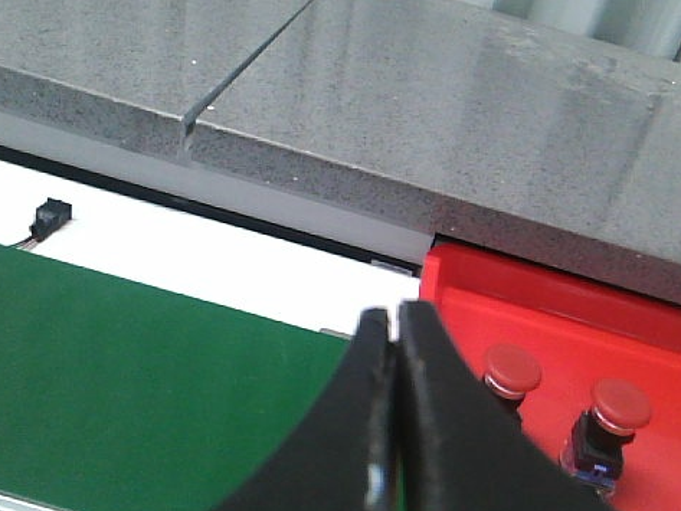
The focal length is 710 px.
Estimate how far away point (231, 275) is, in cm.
57.1
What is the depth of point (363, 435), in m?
0.076
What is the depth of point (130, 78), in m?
0.614
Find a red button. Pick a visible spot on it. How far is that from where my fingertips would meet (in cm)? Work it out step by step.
Where the fingertips would meet: at (409, 361), depth ≈ 11.7 cm
Red button: at (513, 369), depth ≈ 43.5 cm
Ahead = object depth - fingertip depth = 43.5 - 11.7 = 31.8 cm
Right of the fingertips ≈ 7.1 cm
Down from the fingertips ≈ 9.2 cm
Total distance = √(ahead² + right² + down²) = √(31.8² + 7.1² + 9.2²) = 33.9 cm
